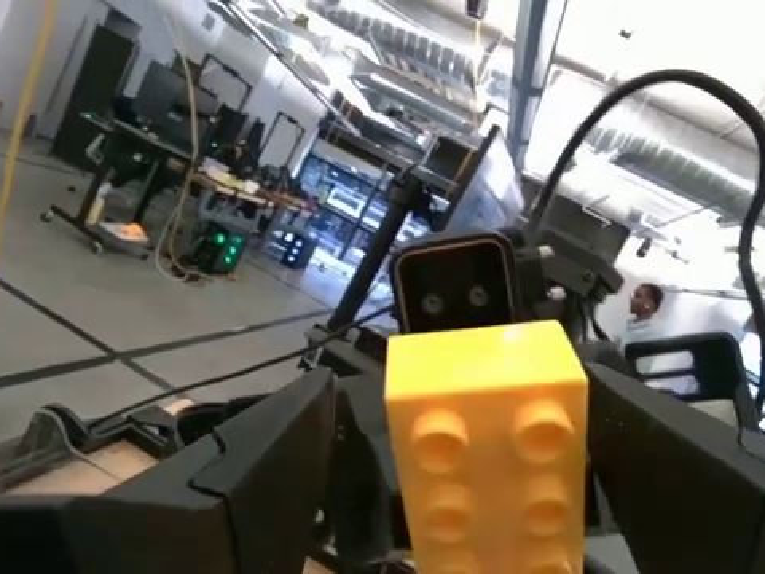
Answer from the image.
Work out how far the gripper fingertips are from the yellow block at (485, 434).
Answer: 2 centimetres
